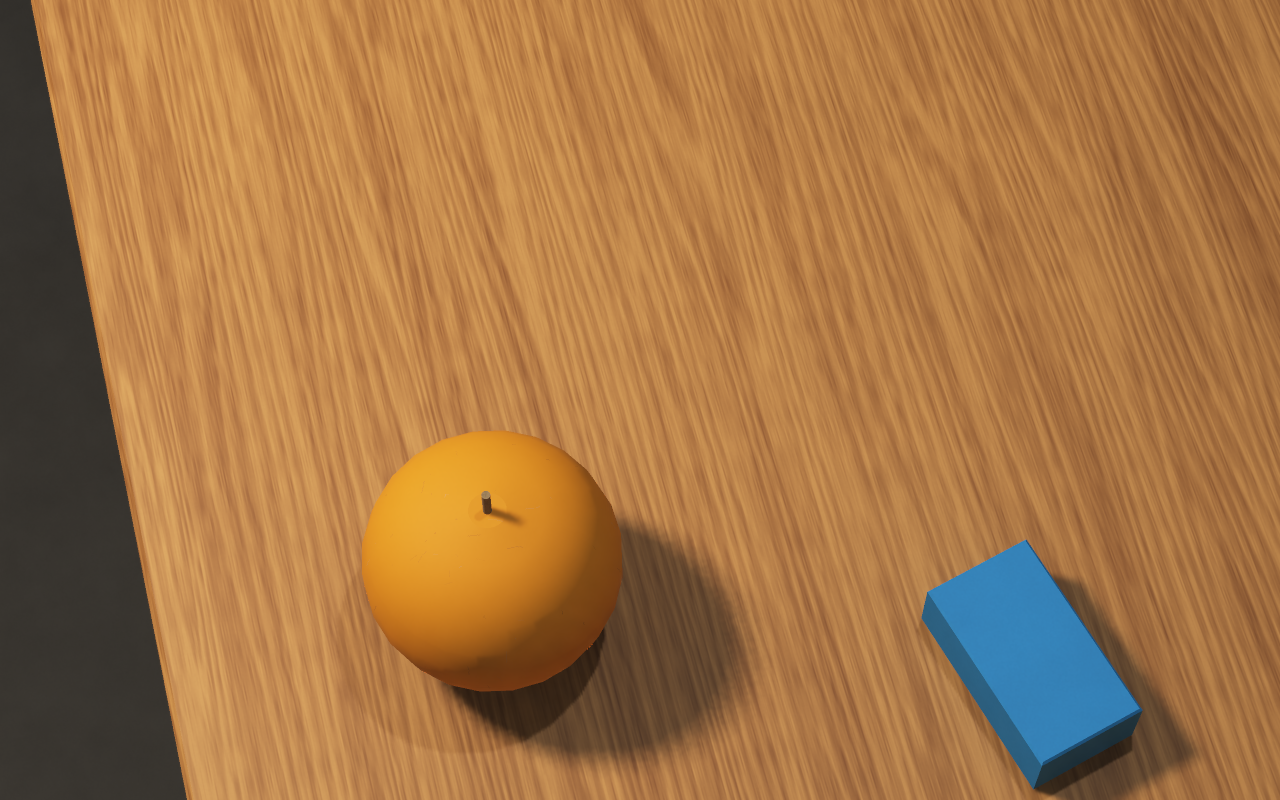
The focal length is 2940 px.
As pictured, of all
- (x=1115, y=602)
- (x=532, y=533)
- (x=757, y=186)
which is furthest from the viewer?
(x=757, y=186)

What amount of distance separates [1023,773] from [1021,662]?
0.109 ft

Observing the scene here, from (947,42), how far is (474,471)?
249 mm

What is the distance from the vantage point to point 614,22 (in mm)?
970

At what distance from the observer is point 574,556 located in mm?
817

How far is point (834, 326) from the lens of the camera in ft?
3.015

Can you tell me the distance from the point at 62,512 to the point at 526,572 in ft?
2.802

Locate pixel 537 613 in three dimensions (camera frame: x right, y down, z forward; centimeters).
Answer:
(-2.8, 5.9, 81.3)

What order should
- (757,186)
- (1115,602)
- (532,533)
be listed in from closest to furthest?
(532,533), (1115,602), (757,186)

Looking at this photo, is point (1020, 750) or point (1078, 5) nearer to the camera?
point (1020, 750)

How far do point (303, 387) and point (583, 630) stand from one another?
13.9cm

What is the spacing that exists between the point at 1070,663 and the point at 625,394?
0.534 feet

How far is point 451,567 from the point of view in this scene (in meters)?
0.810

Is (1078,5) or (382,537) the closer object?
(382,537)

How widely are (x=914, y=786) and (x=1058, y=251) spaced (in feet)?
0.610

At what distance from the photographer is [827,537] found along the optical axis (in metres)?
0.886

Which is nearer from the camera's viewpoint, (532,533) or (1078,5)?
(532,533)

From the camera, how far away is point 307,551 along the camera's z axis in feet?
2.900

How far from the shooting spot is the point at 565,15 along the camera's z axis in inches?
38.24

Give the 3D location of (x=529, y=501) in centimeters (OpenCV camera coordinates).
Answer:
(-3.1, 2.8, 81.7)

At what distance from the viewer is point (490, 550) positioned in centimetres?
81.0

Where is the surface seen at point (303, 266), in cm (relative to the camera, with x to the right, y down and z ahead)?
(-10.6, -4.2, 92.8)

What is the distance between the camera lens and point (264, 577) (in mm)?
880
